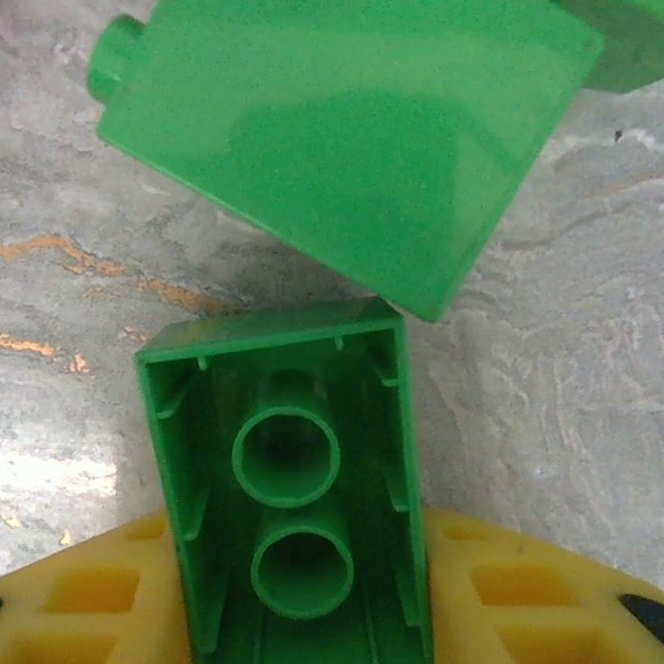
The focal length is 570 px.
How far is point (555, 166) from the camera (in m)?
0.085
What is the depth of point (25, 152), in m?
0.083
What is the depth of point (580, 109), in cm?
8.3
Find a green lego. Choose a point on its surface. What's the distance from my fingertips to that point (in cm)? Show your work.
Where the fingertips would meet: pixel (309, 535), depth ≈ 9.3 cm
Green lego: pixel (280, 408), depth ≈ 7.3 cm
Forward = object depth − fingertip depth = 7.3 − 9.3 = -2.0 cm
Right of the fingertips ≈ -0.4 cm
Down from the fingertips ≈ -2.4 cm
Straight-line distance = √(forward² + right² + down²) = √((-2.0)² + (-0.4)² + (-2.4)²) = 3.1 cm
